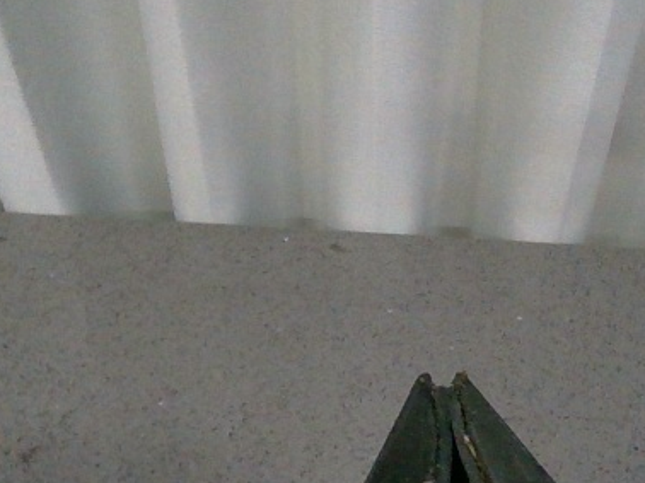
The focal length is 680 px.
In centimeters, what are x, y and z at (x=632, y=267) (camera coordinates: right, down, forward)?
(25.4, 2.1, 54.0)

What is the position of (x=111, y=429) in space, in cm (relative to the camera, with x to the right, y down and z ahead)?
(-12.3, 11.0, 40.6)

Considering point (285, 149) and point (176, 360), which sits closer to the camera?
point (176, 360)

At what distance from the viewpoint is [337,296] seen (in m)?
0.51

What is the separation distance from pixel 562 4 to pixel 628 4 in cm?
4.4

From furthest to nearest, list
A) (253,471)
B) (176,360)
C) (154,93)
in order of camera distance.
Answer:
(154,93), (176,360), (253,471)

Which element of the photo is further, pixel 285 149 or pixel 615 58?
pixel 285 149

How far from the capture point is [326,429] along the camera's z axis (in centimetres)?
40.4

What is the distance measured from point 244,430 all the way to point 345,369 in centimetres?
7.9

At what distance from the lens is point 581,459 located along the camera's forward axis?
1.253 ft

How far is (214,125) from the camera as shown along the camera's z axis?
0.54 metres

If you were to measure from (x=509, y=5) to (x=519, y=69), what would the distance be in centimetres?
4.6

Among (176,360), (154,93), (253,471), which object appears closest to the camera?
(253,471)

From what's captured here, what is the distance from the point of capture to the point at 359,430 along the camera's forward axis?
40.2cm

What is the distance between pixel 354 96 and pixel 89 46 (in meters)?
0.21

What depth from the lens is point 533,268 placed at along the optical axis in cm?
53.8

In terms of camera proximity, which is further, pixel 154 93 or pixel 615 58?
pixel 154 93

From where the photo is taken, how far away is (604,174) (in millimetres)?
535

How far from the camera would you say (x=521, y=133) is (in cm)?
52.1

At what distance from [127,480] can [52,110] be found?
12.30 inches

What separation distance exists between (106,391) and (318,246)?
20.8 centimetres

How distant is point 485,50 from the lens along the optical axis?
0.50m

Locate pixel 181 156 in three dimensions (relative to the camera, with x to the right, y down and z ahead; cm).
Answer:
(-11.1, -6.8, 55.5)
